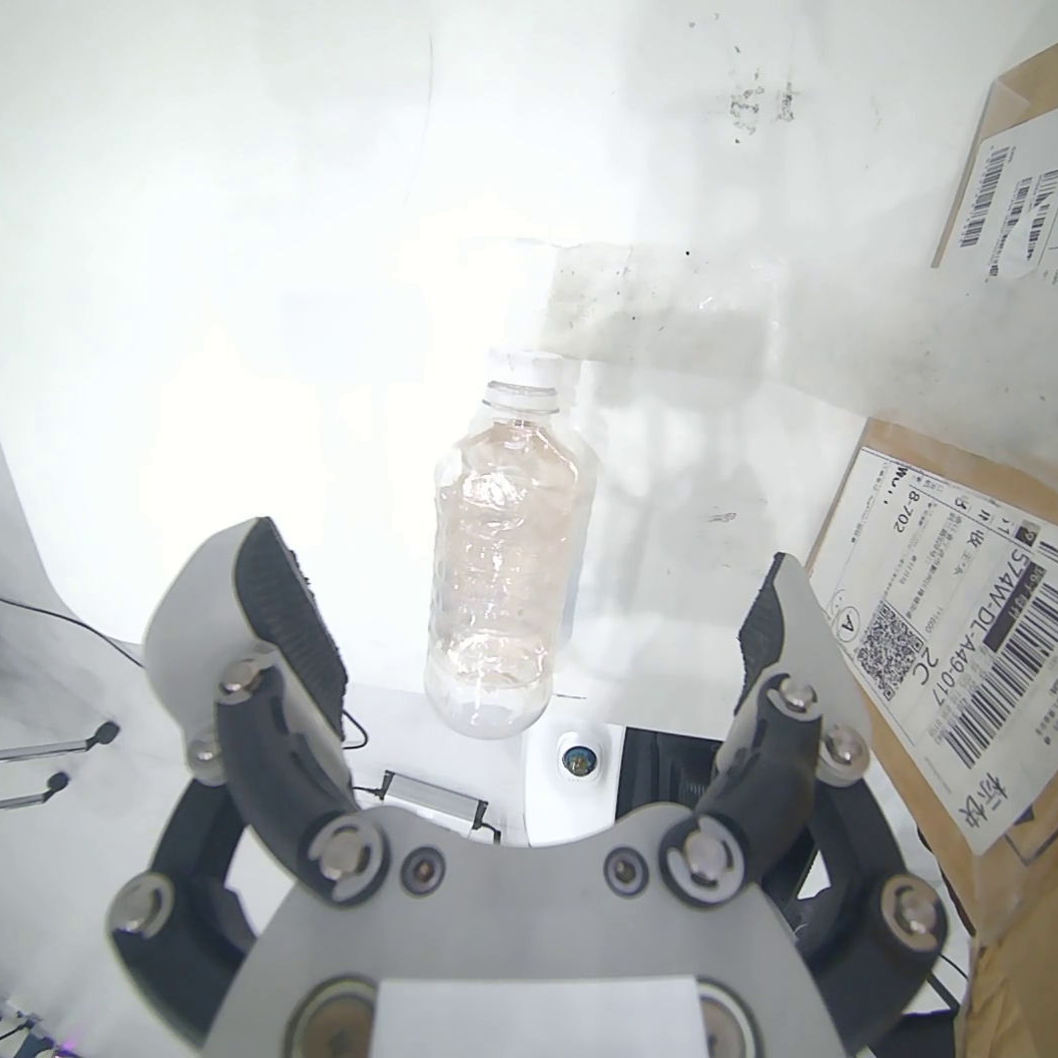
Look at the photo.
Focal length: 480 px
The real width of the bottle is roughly 0.061 metres.
